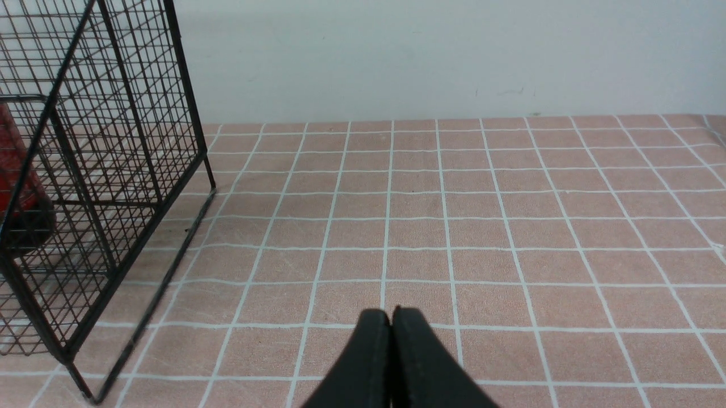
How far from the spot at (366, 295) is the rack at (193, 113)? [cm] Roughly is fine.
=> about 24 cm
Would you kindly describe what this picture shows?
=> A dark gripper points out over a tiled surface with a pale wall behind it and a wire mesh container at the left.
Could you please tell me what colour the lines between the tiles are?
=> The lines between the tiles are a pale whitish colour.
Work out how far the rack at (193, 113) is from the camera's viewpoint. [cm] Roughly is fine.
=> about 47 cm
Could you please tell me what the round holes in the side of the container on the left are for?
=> Its mesh openings are rectangular, not round.
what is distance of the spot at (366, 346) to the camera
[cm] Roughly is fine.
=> about 9 cm
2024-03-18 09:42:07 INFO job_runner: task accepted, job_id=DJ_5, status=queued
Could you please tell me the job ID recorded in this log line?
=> DJ_5
